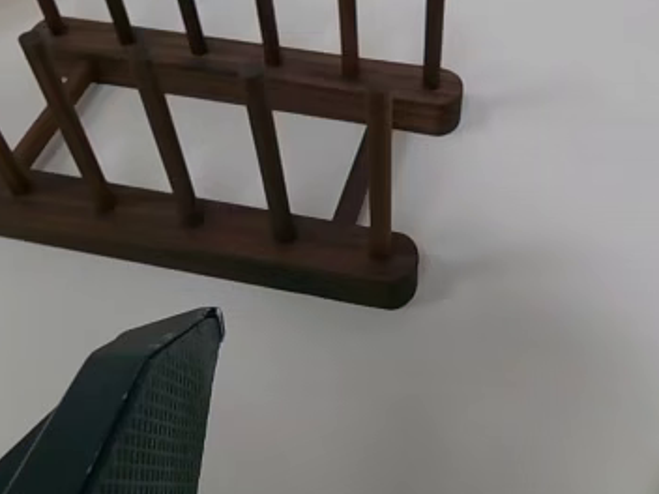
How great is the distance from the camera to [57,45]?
1.154ft

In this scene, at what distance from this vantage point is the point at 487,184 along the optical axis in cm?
29.6

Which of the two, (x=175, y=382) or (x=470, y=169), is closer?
(x=175, y=382)

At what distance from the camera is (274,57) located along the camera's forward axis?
0.334m

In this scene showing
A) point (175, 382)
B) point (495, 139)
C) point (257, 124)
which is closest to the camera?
point (175, 382)

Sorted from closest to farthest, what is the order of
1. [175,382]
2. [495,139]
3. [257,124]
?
[175,382] < [257,124] < [495,139]

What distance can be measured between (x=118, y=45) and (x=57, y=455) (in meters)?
0.311

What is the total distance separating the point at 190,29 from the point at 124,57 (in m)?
0.036

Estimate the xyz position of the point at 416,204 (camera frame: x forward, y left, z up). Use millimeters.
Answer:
(294, -35, 17)

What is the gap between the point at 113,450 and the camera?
0.069 meters

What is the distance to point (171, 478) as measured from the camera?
0.083 meters

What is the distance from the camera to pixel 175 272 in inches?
11.21

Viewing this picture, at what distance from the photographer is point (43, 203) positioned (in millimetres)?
293

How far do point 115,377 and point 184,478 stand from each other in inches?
0.73

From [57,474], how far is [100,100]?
0.311m

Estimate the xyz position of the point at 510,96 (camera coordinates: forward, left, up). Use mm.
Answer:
(327, -81, 67)

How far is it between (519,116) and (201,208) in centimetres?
14.2

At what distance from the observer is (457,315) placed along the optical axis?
25.9 cm

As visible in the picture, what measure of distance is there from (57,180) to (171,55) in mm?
86

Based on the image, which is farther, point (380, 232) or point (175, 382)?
point (380, 232)

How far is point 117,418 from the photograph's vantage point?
7.1 cm

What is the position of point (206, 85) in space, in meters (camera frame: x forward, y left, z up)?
(0.348, 0.056, 0.075)

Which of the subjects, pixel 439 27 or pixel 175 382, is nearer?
pixel 175 382
